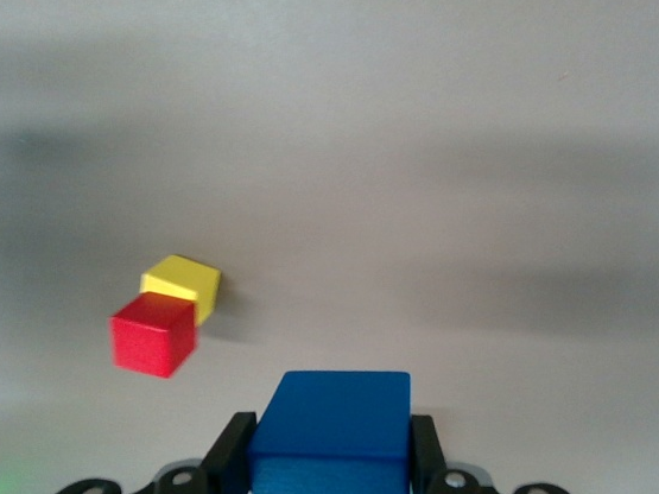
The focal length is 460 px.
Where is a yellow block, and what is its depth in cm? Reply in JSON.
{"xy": [179, 277], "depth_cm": 40.7}
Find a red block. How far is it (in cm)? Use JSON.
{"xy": [153, 330], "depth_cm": 35.7}
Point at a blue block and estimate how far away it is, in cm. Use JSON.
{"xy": [328, 454], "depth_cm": 13.2}
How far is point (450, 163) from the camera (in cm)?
36.7
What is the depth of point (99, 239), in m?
0.442
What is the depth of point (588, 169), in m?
0.353
